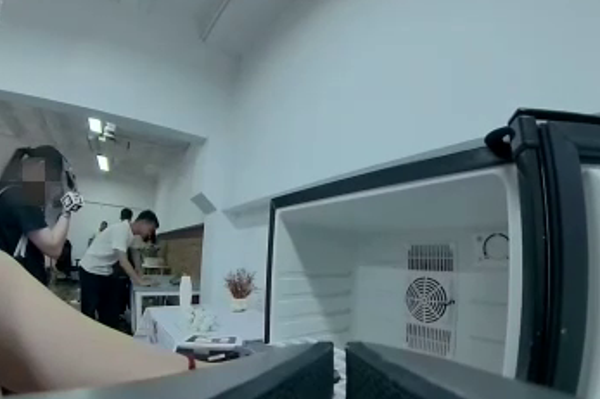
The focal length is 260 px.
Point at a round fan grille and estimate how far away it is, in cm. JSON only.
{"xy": [427, 299], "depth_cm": 44.4}
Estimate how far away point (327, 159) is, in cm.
118.5
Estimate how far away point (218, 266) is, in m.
2.055
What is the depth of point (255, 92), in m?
1.871
